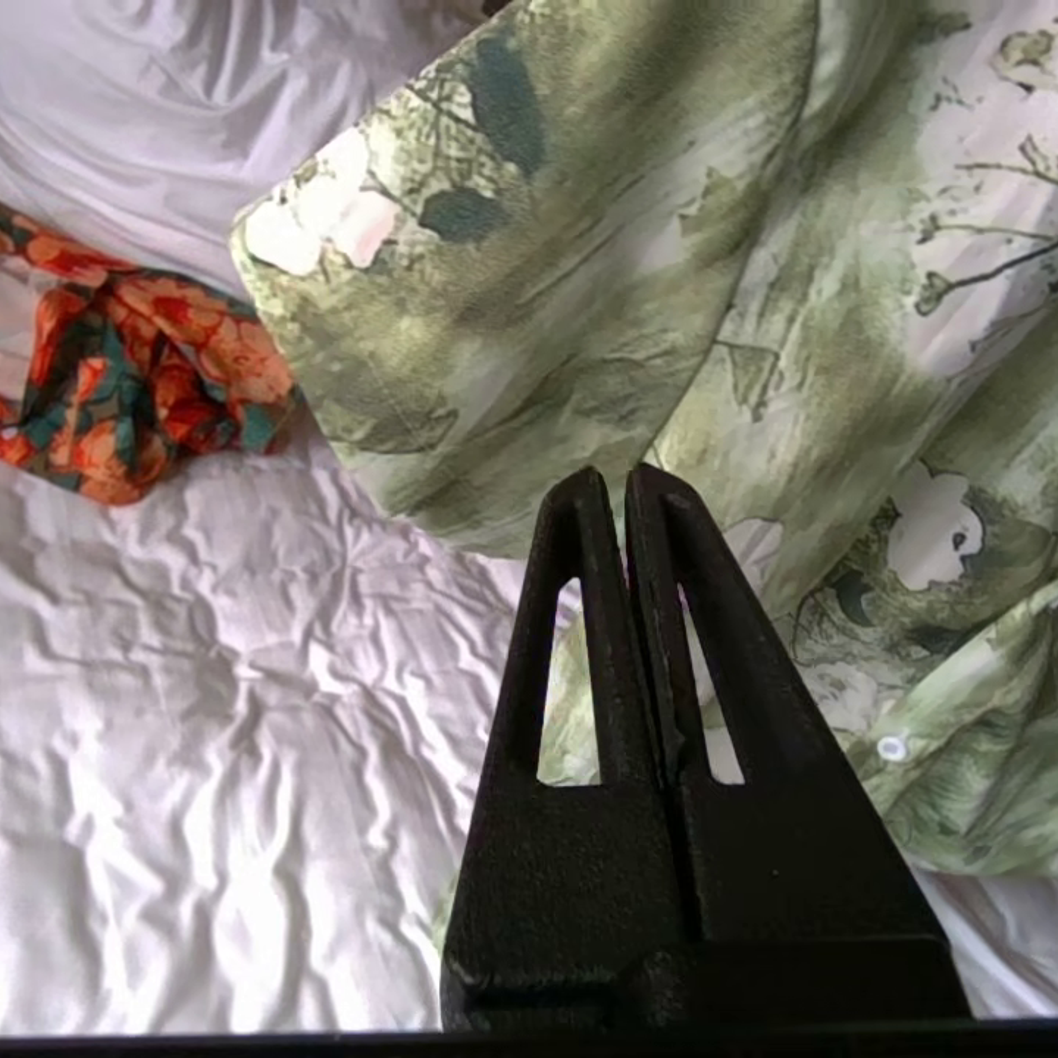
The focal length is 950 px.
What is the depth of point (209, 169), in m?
0.86
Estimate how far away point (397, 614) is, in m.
0.80
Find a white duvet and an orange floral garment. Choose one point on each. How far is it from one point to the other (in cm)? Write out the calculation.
White duvet: at (38, 747), depth ≈ 64.7 cm
Orange floral garment: at (156, 387), depth ≈ 80.5 cm
Difference across the image ≈ 27.4 cm
Depth difference = 80.5 - 64.7 = 15.8 cm
Straight-line distance = √(difference across the image² + depth difference²) = √(27.4² + 15.8²) = 31.6 cm
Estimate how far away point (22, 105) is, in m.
0.86
